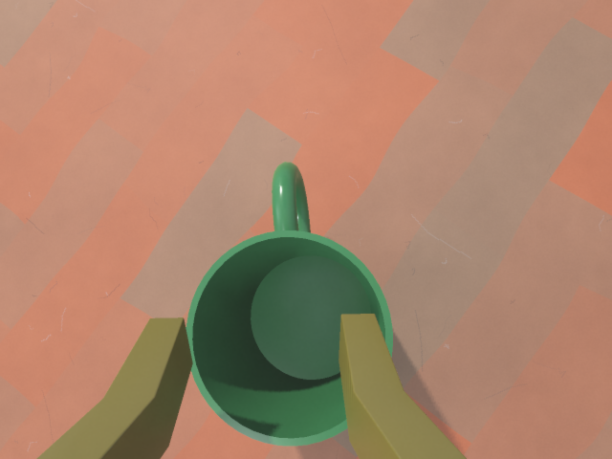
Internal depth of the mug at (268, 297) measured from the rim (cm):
7
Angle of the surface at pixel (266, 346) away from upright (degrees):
89
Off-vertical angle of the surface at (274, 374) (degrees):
2
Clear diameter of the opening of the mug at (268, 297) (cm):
7
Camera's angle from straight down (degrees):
10
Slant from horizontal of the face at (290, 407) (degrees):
89
